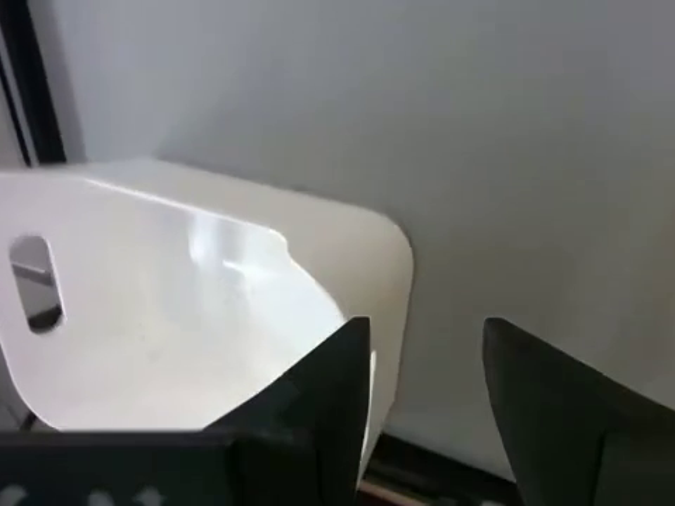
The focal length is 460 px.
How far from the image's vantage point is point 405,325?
23.0cm

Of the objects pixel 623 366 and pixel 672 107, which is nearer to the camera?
pixel 672 107

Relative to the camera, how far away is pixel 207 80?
0.234m

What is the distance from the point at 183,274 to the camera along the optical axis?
29.2cm

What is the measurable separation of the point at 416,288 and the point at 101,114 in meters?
0.207

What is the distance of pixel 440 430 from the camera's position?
9.64 inches

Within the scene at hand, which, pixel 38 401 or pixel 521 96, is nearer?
pixel 521 96

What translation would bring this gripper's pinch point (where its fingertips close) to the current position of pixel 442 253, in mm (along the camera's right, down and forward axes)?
(27, -20, 100)

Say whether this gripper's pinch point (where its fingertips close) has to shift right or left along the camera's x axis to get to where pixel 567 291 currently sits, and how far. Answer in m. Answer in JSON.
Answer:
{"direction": "right", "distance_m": 0.077}

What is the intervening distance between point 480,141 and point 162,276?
0.691ft

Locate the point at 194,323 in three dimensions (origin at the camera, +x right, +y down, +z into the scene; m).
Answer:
(-0.091, 0.046, 0.305)

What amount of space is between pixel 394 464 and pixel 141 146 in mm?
232

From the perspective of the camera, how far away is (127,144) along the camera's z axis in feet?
0.905

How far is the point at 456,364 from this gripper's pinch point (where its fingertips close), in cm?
12.9

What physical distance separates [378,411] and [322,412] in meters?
0.167

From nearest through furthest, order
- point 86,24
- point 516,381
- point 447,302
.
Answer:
point 516,381
point 447,302
point 86,24

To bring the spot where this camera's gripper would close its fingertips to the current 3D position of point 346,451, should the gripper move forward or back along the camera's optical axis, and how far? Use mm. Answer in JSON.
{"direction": "back", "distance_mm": 31}

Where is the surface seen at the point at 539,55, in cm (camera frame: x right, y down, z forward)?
(7.4, -7.3, 16.0)

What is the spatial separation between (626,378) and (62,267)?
285 millimetres

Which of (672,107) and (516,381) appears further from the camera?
(672,107)

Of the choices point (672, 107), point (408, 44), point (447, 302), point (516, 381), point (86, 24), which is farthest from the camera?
point (86, 24)

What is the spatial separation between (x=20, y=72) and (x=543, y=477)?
1.091ft

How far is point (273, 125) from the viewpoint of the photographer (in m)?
0.226

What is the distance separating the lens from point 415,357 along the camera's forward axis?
0.235 metres

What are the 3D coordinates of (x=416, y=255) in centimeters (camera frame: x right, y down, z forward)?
(3.8, 0.1, 21.4)

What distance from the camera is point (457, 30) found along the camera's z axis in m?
0.171

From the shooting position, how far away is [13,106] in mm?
304
